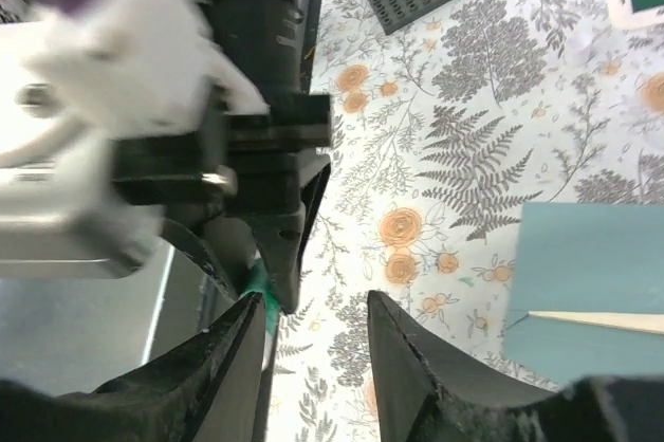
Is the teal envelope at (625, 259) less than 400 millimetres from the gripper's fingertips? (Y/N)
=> Y
